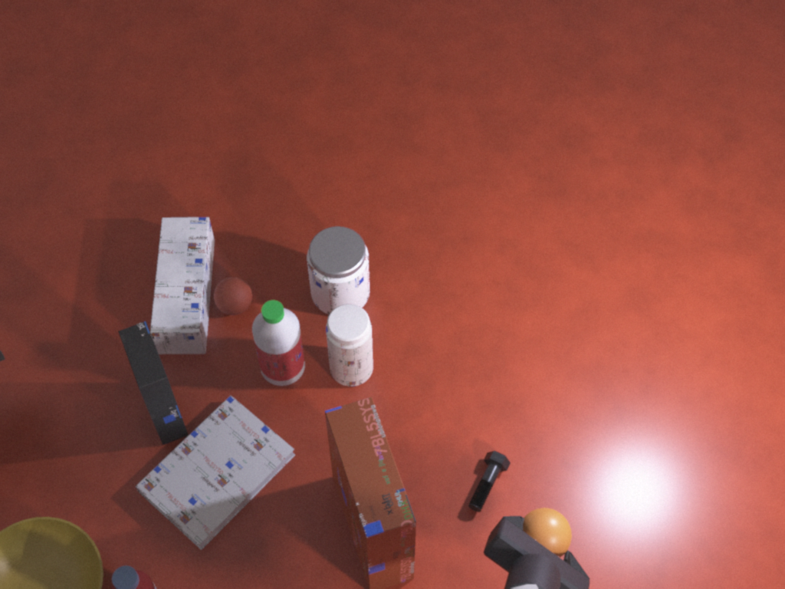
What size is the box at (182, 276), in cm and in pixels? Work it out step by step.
True span ≈ 20.8 cm
Opposite edges: (177, 353), (187, 218)
Span in pixels = √((187 − 177)² + (353 − 218)²) = 135 px
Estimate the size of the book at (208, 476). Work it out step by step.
True span ≈ 18.4 cm
Opposite edges: (167, 518), (262, 423)
Span in pixels = √((262 − 167)² + (518 − 423)²) = 134 px
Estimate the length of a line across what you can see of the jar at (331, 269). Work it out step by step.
True span ≈ 8.5 cm
Opposite edges: (309, 273), (368, 265)
Span in pixels = √((368 − 309)² + (273 − 265)²) = 60 px
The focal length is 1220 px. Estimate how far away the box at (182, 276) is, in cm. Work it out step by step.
Depth = focal length × true span / span in pixels = 1220 × 20.8 / 135 = 188.0 cm
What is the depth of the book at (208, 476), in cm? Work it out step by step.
Depth = focal length × true span / span in pixels = 1220 × 18.4 / 134 = 167.5 cm
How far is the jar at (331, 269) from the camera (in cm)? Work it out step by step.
Depth = focal length × true span / span in pixels = 1220 × 8.5 / 60 = 172.8 cm
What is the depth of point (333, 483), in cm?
169.7
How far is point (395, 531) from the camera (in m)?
1.442
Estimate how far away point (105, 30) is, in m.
2.119
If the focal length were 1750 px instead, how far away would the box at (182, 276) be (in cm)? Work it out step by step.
Depth = focal length × true span / span in pixels = 1750 × 20.8 / 135 = 269.6 cm
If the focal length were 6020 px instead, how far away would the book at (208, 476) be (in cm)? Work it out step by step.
Depth = focal length × true span / span in pixels = 6020 × 18.4 / 134 = 826.6 cm
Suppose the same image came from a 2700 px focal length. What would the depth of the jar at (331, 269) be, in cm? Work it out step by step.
Depth = focal length × true span / span in pixels = 2700 × 8.5 / 60 = 382.5 cm
